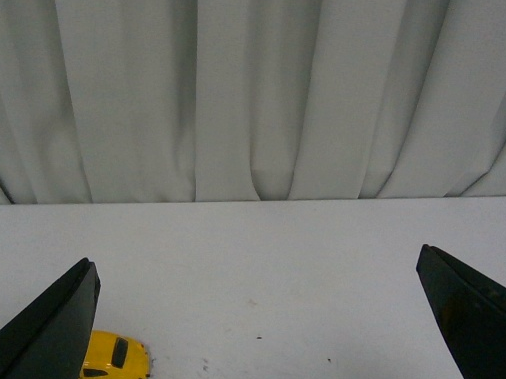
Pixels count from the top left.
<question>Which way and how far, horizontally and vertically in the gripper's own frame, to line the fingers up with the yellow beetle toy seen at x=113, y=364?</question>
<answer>0.086 m to the left, then 0.229 m down</answer>
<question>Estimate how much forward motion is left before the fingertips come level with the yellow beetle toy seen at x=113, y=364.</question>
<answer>0.125 m</answer>
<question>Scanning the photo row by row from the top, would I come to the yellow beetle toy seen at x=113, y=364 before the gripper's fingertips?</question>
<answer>no</answer>
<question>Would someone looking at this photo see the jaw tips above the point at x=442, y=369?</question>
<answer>yes</answer>
